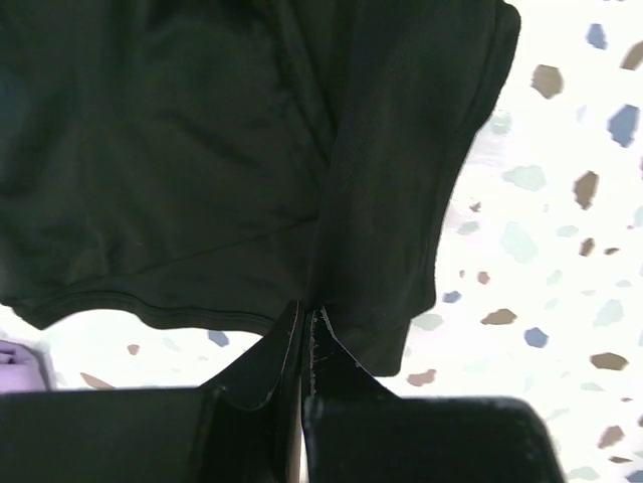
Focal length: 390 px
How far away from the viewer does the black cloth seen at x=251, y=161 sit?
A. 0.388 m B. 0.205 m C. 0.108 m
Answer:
B. 0.205 m
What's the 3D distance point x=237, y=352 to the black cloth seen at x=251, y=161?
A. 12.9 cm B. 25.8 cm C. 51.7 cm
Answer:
A. 12.9 cm
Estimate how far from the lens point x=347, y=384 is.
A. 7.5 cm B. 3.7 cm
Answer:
A. 7.5 cm
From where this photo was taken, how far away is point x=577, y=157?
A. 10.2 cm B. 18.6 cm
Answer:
B. 18.6 cm
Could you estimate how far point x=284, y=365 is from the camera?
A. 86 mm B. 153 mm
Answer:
A. 86 mm
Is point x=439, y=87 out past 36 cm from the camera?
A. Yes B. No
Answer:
B. No
